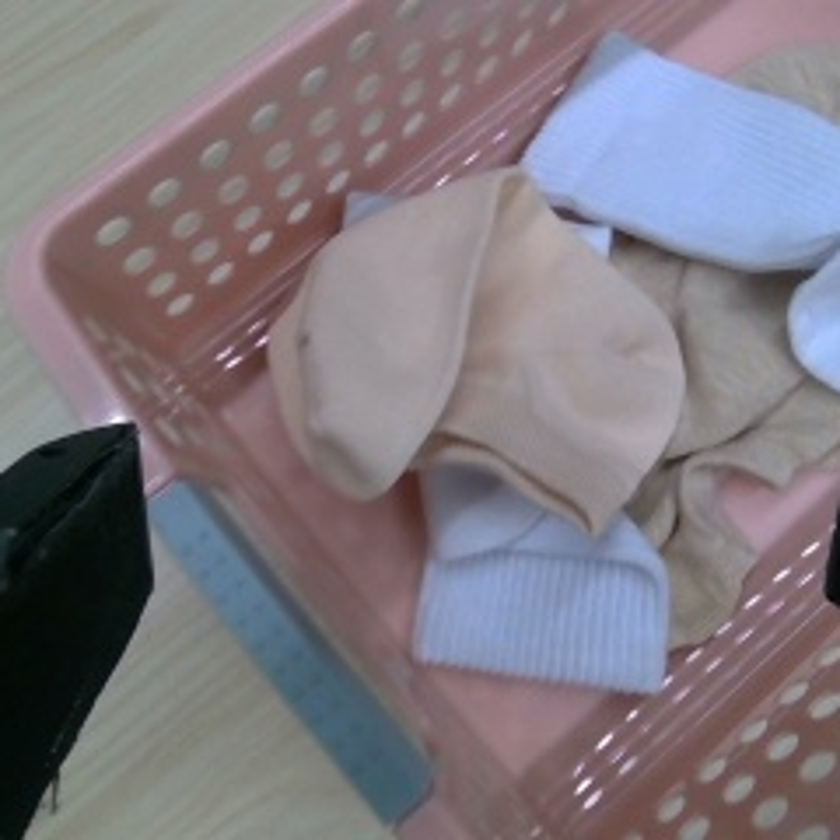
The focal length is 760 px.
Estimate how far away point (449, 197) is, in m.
0.202
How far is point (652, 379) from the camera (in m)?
0.207
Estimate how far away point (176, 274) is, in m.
0.210
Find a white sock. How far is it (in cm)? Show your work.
Position in the image: (540, 596)
Endpoints: (427, 563), (667, 595)
Apparent size = √((667 − 427)² + (595 − 563)²) = 242 px
True size ≈ 6.7 cm
Distance = focal length × true size ÷ apparent size = 760 × 6.7 ÷ 242 = 21.0 cm
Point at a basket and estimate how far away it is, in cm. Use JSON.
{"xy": [390, 99], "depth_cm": 21.4}
